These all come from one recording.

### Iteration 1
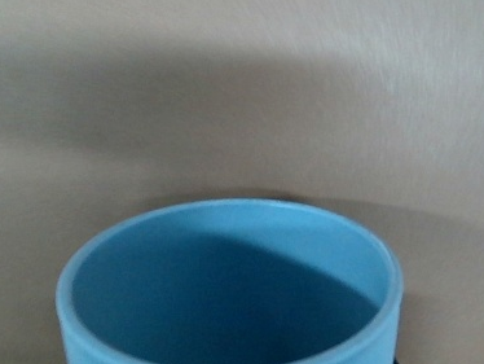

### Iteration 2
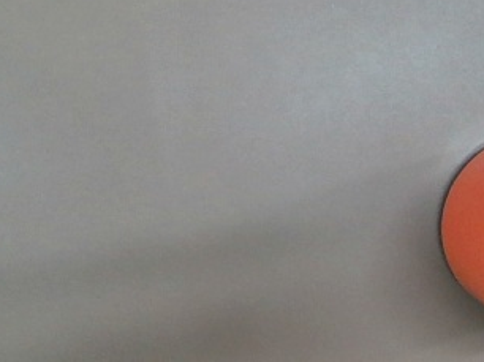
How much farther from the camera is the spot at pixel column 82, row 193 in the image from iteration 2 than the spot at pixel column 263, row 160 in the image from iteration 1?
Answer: 485 mm

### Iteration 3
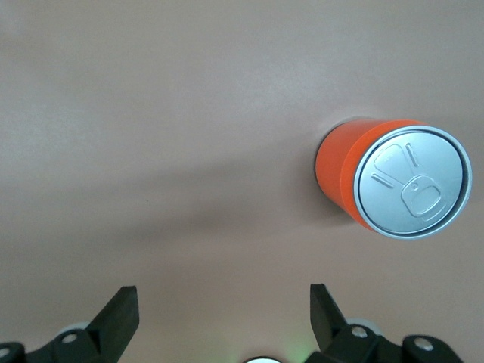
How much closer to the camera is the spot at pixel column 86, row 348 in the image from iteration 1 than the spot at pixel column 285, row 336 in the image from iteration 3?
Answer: 600 mm
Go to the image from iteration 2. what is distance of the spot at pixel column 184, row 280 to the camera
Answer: 642 mm
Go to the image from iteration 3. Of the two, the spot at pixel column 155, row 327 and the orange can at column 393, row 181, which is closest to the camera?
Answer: the orange can at column 393, row 181
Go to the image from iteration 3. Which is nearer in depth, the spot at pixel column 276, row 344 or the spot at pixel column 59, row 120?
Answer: the spot at pixel column 59, row 120
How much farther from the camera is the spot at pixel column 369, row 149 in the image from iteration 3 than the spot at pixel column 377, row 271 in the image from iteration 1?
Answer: 274 mm
